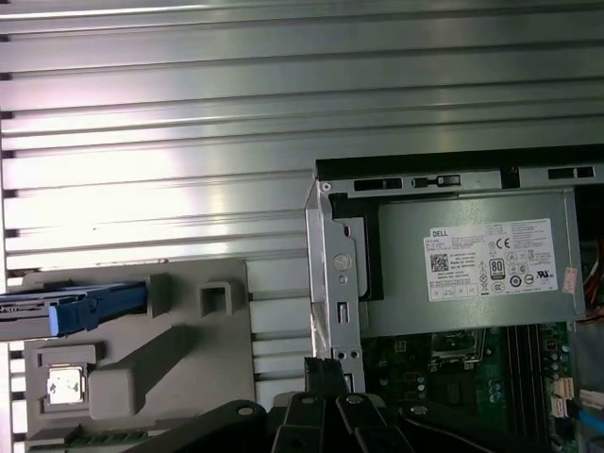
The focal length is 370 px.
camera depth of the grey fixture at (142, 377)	24 cm
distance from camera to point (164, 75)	38 cm
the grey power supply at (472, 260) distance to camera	22 cm
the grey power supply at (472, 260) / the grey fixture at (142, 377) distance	22 cm
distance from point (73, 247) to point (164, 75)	20 cm
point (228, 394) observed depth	36 cm
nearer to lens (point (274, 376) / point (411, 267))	Point (411, 267)
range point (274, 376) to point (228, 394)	5 cm
